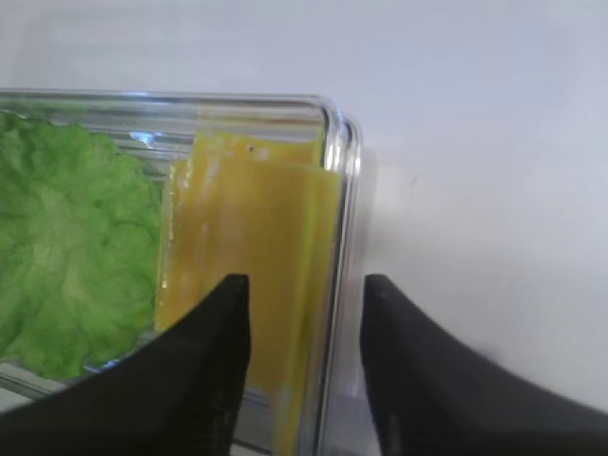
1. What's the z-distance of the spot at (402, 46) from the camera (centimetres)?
Roughly 19.6 centimetres.
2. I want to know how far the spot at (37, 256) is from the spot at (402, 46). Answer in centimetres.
Roughly 19.5 centimetres.
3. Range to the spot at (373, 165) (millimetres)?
Roughly 200 millimetres.
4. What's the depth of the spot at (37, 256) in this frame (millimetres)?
Roughly 225 millimetres.
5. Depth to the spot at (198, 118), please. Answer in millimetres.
Roughly 201 millimetres.
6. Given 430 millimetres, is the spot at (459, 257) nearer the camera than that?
Yes.
